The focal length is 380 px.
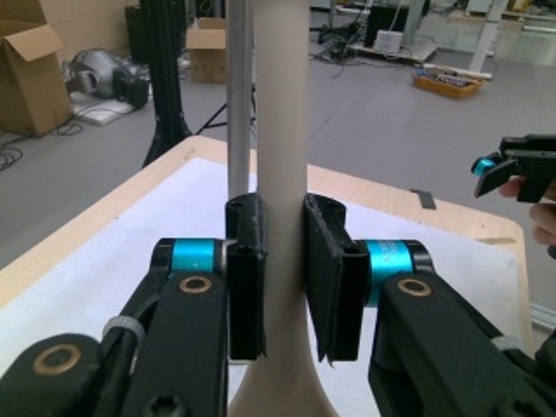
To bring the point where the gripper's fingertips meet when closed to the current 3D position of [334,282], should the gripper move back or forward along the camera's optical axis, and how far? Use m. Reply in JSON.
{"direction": "back", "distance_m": 0.037}

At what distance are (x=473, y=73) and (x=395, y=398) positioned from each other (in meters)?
3.509

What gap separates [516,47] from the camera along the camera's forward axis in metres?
3.764

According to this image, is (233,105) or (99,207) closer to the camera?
(233,105)

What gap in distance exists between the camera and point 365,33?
11.418 ft

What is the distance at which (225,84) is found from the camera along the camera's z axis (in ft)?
9.032

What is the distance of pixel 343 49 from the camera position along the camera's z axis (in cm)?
347.6

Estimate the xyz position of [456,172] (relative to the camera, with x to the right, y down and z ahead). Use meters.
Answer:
(0.875, -0.177, 1.945)

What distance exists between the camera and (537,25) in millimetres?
4127

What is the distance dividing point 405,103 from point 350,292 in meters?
2.795

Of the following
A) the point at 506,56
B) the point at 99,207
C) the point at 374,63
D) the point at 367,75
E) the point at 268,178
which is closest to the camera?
the point at 268,178

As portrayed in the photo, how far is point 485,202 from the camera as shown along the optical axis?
176.5 centimetres

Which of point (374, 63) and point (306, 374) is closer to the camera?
point (306, 374)

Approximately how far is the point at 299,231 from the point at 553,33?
5.157m

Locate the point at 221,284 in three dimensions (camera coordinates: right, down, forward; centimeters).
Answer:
(-1.0, 1.4, 6.8)

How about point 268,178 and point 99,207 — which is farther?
point 99,207

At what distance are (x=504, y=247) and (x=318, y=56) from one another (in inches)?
126.92

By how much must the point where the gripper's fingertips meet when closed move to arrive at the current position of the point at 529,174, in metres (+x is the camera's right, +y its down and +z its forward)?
(0.202, -0.035, 0.207)

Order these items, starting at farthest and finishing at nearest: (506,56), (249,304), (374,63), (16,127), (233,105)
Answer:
(506,56) → (374,63) → (16,127) → (233,105) → (249,304)

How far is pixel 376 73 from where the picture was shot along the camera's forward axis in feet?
10.269

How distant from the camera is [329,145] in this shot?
2104mm

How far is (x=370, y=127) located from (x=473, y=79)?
1208 mm

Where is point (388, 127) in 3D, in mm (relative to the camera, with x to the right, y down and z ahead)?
(655, -485, 2327)

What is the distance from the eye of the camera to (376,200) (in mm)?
617

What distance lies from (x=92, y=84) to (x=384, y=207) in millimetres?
2215

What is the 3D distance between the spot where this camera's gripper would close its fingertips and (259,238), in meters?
0.033

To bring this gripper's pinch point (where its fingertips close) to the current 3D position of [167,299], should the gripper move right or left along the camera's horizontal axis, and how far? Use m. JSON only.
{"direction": "left", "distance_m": 0.018}
